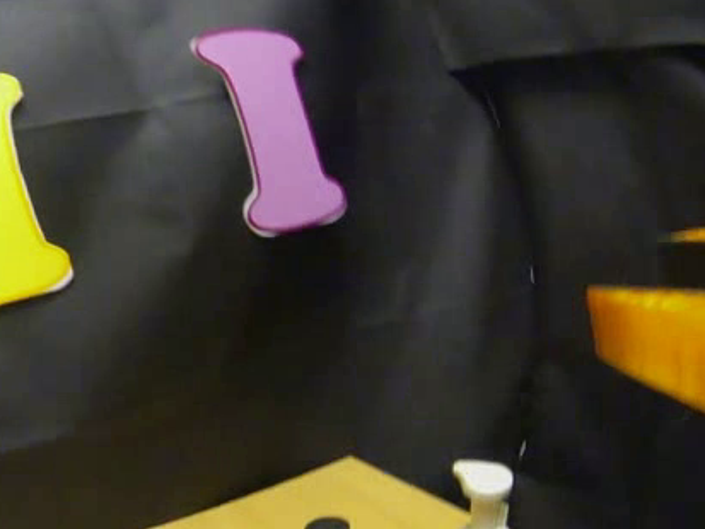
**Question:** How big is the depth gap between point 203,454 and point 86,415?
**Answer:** roughly 7 centimetres

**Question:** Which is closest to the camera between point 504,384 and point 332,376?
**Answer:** point 332,376

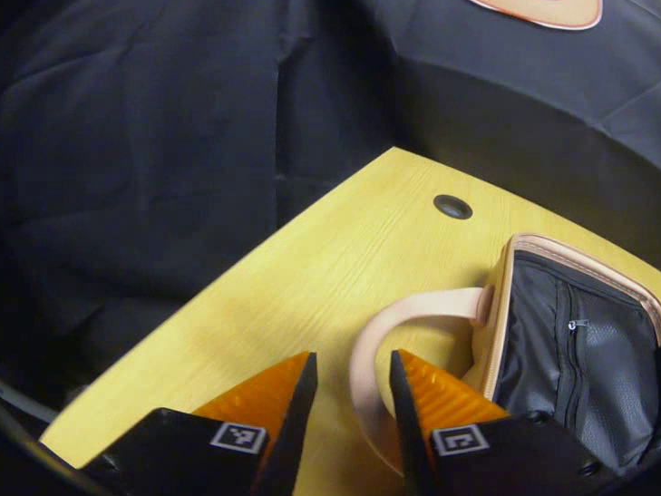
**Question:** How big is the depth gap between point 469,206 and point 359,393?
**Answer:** roughly 20 centimetres

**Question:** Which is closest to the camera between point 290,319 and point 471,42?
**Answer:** point 290,319

